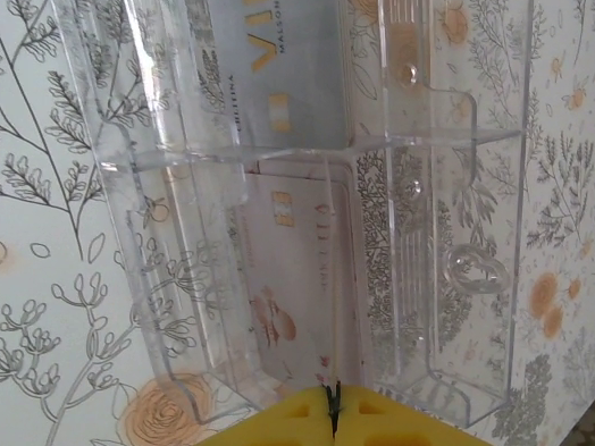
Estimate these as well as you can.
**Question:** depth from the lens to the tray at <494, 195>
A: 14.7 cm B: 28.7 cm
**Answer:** B

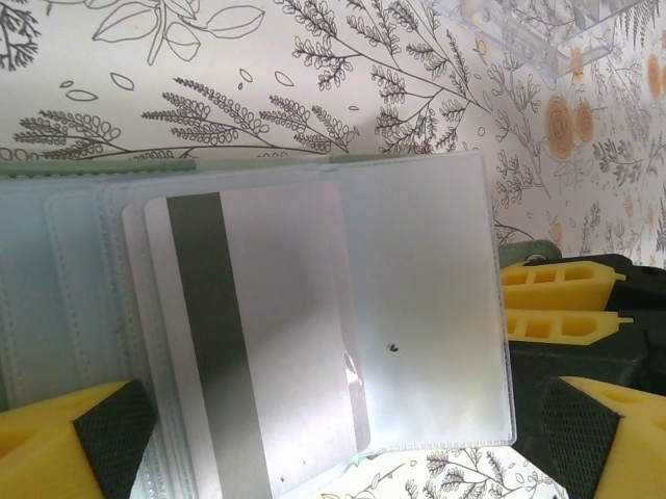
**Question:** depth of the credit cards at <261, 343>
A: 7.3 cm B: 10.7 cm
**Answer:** B

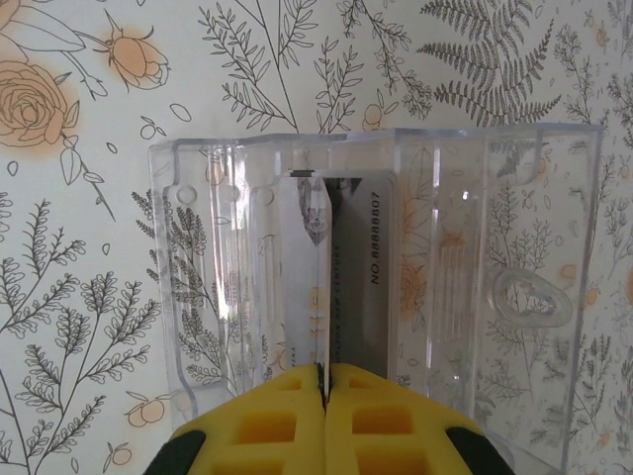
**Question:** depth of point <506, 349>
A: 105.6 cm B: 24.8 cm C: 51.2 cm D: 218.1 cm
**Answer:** B

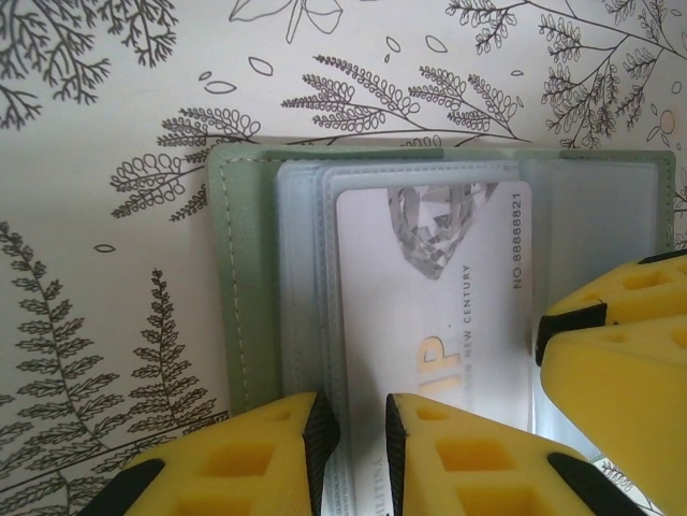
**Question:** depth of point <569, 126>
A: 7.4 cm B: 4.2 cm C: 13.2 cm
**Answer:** C

